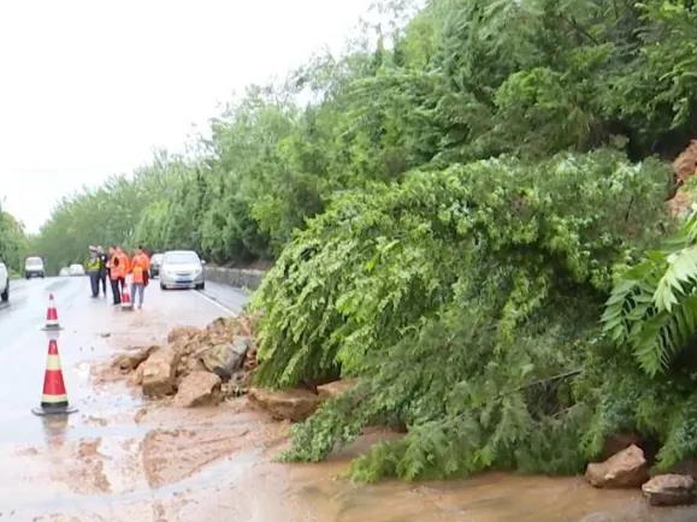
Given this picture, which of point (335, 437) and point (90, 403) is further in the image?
point (90, 403)

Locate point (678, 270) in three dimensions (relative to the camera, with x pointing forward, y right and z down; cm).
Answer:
(342, 115, 3)

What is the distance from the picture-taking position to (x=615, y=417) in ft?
20.0

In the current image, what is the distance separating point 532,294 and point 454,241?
0.62 m

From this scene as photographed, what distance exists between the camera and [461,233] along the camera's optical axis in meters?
5.89

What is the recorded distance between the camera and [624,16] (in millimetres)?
14178

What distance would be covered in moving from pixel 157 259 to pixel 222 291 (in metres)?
18.5

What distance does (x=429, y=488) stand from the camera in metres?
6.26

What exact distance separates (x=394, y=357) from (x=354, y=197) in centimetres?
123

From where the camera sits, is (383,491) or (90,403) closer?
(383,491)

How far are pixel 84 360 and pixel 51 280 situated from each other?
148 ft

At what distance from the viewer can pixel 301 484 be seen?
6.58m

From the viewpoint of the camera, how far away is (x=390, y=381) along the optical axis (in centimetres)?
712

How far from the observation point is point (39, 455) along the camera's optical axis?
301 inches

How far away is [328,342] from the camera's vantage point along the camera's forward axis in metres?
9.05

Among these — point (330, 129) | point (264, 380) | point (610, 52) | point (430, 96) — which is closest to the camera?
point (264, 380)

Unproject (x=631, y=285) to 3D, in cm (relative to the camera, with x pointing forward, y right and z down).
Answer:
(437, 126, 11)

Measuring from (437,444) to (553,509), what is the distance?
0.98 meters

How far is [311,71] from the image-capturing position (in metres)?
43.3

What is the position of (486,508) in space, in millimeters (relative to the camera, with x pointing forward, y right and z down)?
(5783, 834, 1496)

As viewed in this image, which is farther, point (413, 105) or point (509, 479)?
point (413, 105)

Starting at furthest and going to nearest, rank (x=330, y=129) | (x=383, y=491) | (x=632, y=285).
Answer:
(x=330, y=129) → (x=383, y=491) → (x=632, y=285)

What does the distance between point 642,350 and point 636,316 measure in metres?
0.16
